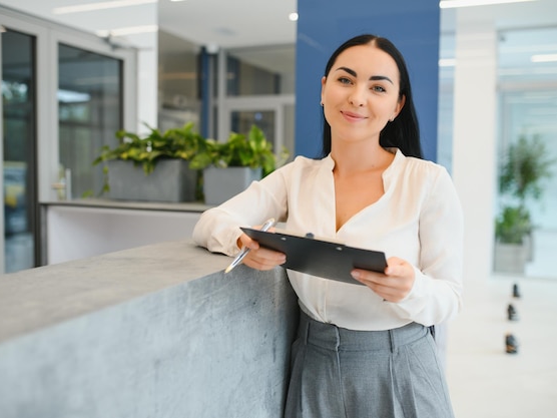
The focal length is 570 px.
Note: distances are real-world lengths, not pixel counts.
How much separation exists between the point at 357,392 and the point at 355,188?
51 cm

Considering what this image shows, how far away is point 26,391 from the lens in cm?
73

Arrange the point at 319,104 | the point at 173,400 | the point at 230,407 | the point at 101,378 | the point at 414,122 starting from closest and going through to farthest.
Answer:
the point at 101,378
the point at 173,400
the point at 230,407
the point at 414,122
the point at 319,104

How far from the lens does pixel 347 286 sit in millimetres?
1384

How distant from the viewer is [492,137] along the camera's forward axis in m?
6.49

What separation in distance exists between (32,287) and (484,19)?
250 inches

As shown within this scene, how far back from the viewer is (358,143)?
1524 millimetres

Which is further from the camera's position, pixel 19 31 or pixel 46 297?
pixel 19 31

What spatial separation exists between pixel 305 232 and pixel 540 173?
6428 mm

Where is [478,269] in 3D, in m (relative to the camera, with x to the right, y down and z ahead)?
(2.30, 0.69, 6.62)

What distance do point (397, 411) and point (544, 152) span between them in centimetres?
653

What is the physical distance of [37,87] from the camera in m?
4.41

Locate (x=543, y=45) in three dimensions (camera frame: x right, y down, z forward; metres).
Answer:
(2.99, -1.84, 6.50)

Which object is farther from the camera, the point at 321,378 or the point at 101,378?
the point at 321,378

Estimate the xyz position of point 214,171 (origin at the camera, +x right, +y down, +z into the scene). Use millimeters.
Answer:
(-308, -179, 2761)

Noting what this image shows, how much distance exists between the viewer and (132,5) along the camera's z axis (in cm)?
528

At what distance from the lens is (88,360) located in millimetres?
844

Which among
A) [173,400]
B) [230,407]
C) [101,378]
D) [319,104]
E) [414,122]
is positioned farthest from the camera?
[319,104]

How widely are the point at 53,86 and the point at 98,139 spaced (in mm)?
795

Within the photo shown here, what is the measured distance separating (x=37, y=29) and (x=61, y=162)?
1052 millimetres

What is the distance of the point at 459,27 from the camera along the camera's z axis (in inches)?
255

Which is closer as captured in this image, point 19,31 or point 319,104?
point 319,104

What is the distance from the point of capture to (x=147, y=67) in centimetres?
563
